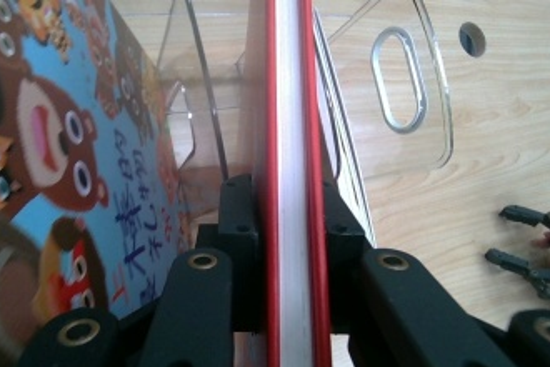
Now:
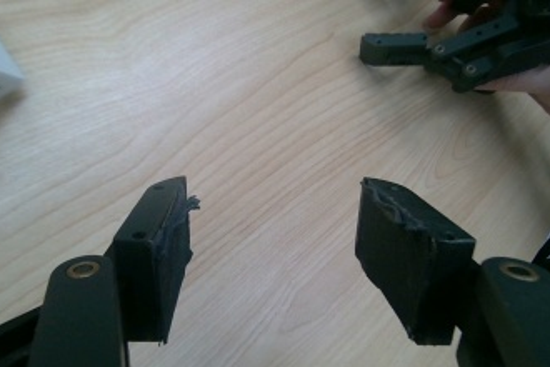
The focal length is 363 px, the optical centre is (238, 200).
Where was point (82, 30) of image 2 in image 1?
hidden
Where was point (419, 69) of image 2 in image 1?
[519, 275]
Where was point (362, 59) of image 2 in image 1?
[486, 257]
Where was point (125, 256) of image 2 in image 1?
on the gripper
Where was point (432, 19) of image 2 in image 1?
[538, 242]
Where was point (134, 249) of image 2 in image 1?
on the gripper
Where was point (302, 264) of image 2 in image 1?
hidden
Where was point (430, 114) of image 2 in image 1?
[520, 301]
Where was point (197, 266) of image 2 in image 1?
hidden
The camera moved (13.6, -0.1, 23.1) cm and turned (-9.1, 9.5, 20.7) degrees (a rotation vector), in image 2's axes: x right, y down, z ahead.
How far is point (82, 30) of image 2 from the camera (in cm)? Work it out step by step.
In image 1: hidden, so can't triangulate
Depth by eye: about 17.3 cm
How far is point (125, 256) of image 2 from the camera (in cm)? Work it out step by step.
In image 1: it moves with the camera, so can't triangulate
Depth by eye: about 7.5 cm
